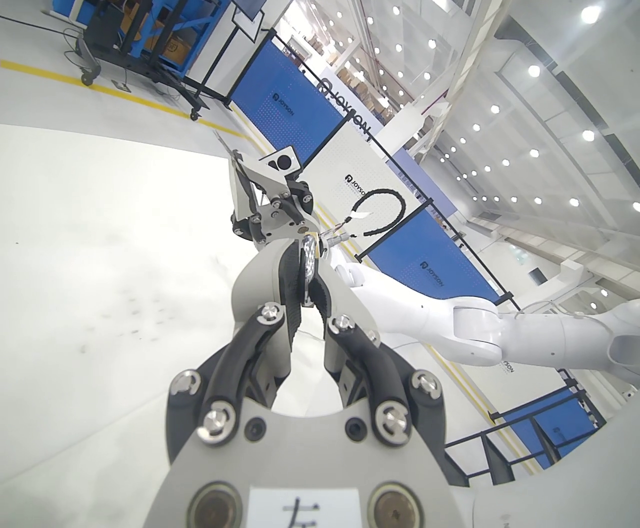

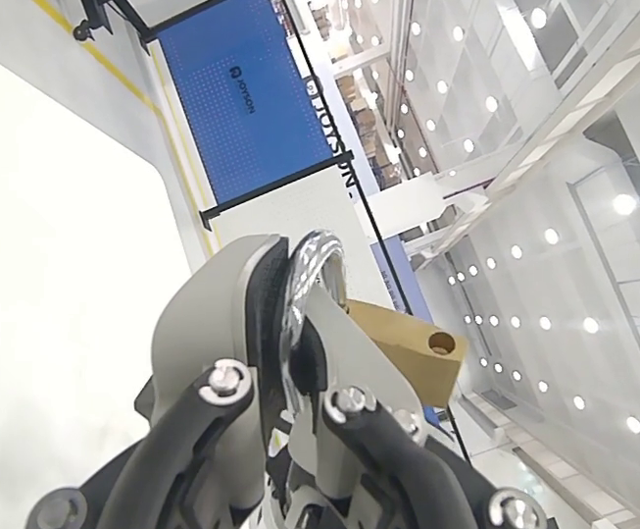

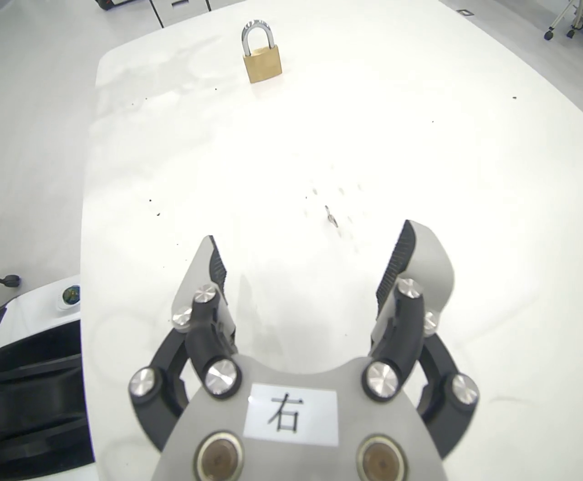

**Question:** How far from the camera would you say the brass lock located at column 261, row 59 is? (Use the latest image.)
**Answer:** That's 0.9 ft.

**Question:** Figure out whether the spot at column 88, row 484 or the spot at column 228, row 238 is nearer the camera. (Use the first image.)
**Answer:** The spot at column 88, row 484 is closest.

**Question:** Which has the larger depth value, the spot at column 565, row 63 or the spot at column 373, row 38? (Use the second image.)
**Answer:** It's the spot at column 373, row 38.

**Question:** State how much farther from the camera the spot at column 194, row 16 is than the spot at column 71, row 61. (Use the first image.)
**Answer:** The spot at column 194, row 16 is 2.1 ft farther back.

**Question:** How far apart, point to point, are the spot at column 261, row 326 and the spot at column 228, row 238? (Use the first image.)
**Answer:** It comes to 1.5 ft.

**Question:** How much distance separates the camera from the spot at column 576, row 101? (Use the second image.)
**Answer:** About 19.5 ft.

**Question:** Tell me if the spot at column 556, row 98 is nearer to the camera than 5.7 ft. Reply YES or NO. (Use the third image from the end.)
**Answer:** NO

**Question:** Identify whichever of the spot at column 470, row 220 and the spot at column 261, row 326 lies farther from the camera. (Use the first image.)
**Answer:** The spot at column 470, row 220 is more distant.

